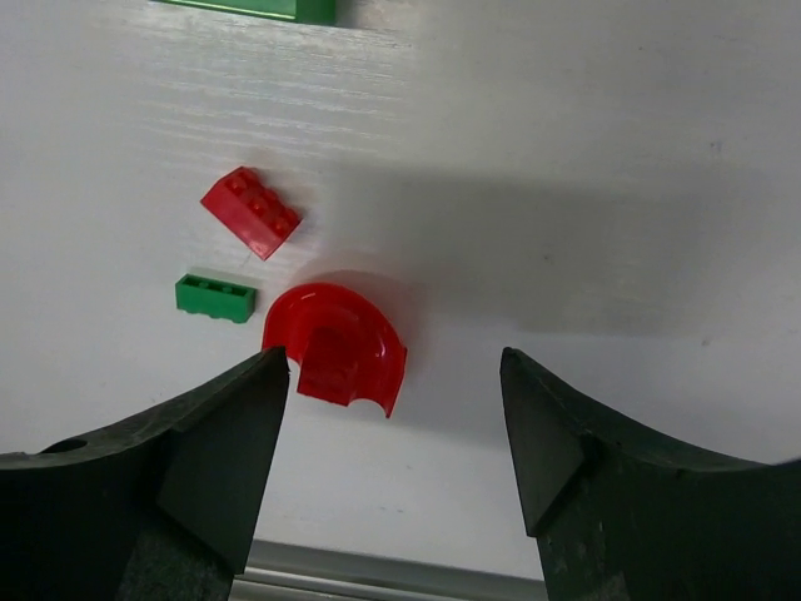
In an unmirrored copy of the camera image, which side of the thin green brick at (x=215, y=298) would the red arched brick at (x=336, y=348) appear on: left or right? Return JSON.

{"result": "right"}

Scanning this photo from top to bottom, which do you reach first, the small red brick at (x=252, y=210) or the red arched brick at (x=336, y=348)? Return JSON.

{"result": "the small red brick"}

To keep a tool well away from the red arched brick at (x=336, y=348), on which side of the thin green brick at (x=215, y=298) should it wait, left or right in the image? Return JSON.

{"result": "left"}

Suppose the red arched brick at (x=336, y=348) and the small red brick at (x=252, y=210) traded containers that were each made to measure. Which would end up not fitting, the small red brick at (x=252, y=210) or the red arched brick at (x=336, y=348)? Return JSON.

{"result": "the red arched brick"}

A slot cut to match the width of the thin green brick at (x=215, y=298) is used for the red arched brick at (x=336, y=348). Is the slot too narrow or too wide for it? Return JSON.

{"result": "too narrow"}

